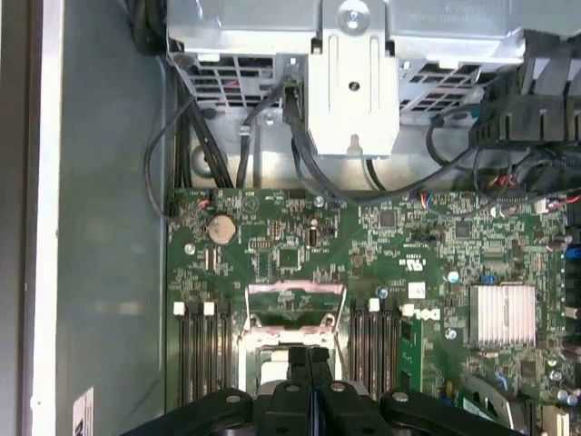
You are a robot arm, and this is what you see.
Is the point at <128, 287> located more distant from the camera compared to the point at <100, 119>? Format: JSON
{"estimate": true}
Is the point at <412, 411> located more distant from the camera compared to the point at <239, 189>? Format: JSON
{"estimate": false}
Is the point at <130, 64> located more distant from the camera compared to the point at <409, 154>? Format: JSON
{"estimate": false}
